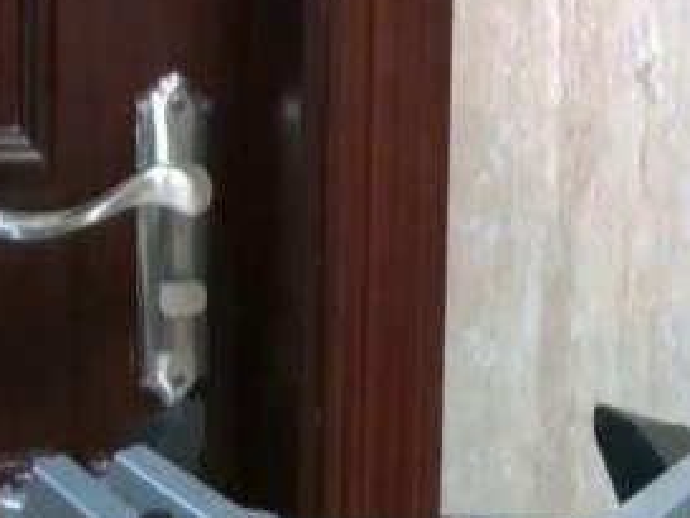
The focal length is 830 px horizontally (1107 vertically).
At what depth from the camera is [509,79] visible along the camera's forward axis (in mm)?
471

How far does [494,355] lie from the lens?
486mm

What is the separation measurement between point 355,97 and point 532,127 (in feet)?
0.397

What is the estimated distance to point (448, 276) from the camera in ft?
1.541

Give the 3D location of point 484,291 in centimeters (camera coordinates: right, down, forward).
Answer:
(8.0, 1.3, 47.9)

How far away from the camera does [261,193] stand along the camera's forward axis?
49.2 centimetres

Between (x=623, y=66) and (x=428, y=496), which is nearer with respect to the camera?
(x=428, y=496)

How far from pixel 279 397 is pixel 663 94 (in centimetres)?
27.7

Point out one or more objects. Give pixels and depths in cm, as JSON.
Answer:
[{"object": "lever door handle", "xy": [99, 205], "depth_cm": 44.8}]

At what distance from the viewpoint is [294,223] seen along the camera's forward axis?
453 millimetres

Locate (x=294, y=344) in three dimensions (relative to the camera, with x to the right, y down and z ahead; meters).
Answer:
(-0.028, 0.034, 0.457)

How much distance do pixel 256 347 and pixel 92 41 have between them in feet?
0.550

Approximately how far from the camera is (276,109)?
471 mm

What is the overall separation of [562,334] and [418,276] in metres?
0.115

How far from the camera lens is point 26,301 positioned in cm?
48.8

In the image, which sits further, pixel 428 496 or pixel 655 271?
pixel 655 271

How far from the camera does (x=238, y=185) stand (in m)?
0.511
